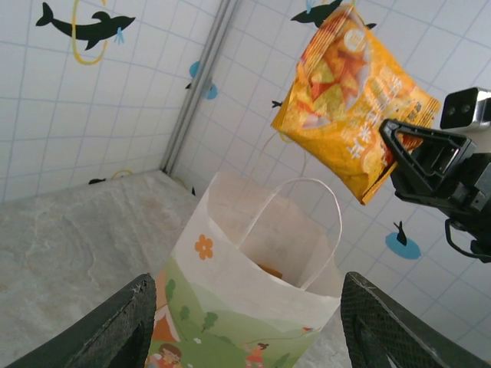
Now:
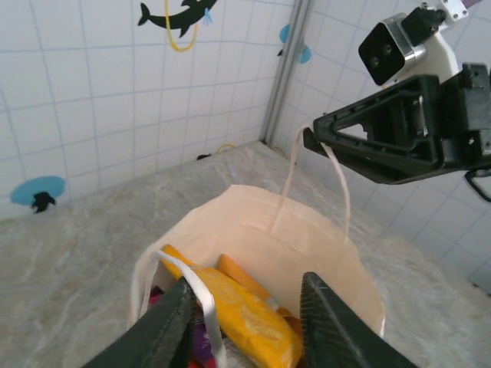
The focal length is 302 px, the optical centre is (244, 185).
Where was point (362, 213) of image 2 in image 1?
hidden
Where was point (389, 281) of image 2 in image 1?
hidden
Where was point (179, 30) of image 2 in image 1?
[86, 42]
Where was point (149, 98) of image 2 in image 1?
[39, 108]
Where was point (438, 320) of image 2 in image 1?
[324, 342]
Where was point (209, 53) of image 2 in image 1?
[116, 72]
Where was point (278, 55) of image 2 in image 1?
[186, 88]
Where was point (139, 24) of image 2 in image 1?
[37, 24]
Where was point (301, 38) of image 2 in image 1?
[209, 76]
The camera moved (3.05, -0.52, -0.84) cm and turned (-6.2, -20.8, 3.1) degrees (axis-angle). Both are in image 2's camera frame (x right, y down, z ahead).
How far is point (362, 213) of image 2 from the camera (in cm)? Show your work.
Match in image 1: hidden, so can't triangulate
Estimated depth: about 73.9 cm
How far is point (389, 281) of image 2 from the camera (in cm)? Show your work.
Match in image 1: hidden, so can't triangulate
Estimated depth: about 58.1 cm
